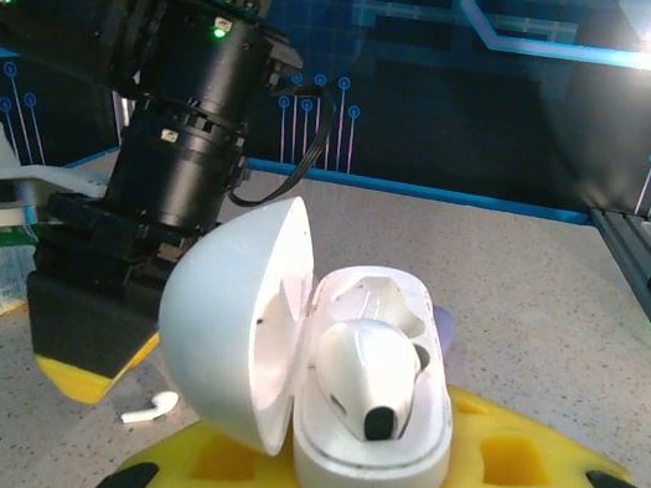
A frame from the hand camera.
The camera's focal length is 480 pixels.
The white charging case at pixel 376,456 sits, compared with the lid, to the right in the photo.
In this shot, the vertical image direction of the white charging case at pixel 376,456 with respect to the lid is down.
